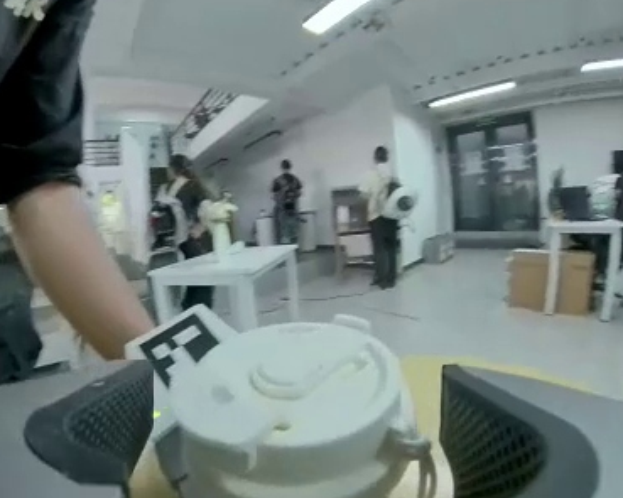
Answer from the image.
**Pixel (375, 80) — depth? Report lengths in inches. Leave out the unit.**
134.5

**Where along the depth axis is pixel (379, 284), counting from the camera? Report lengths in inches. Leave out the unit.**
126.3

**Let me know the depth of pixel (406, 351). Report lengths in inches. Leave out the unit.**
70.0

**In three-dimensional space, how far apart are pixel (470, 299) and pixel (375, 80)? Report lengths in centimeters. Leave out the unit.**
329.7

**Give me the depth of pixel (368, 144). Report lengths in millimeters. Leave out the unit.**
3788

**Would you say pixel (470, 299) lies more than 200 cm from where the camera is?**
yes

